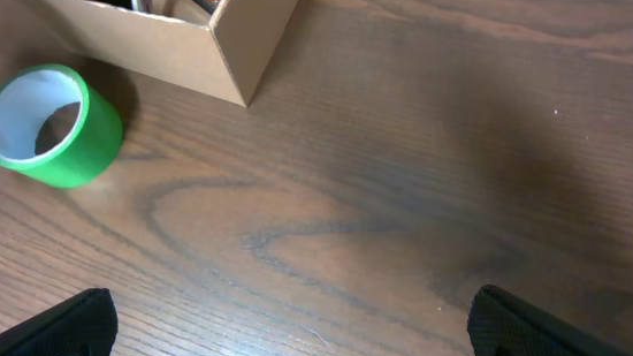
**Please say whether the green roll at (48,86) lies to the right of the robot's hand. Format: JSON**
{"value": false}

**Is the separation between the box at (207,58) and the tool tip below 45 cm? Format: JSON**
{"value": true}

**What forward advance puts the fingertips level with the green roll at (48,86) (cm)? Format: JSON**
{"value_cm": 23.6}

